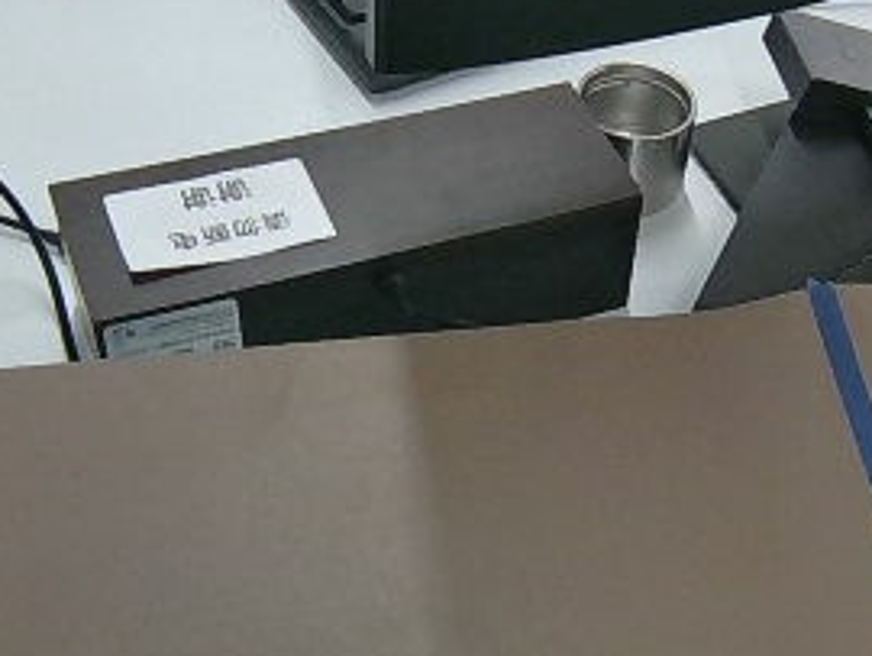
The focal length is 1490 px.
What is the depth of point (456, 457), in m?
0.49
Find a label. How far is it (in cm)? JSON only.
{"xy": [243, 211], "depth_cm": 59.6}
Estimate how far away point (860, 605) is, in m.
0.47
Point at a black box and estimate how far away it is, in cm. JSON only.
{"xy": [479, 211], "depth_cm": 61.2}
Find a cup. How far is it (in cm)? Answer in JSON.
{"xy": [644, 111], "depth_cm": 71.3}
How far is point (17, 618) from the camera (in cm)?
43.1
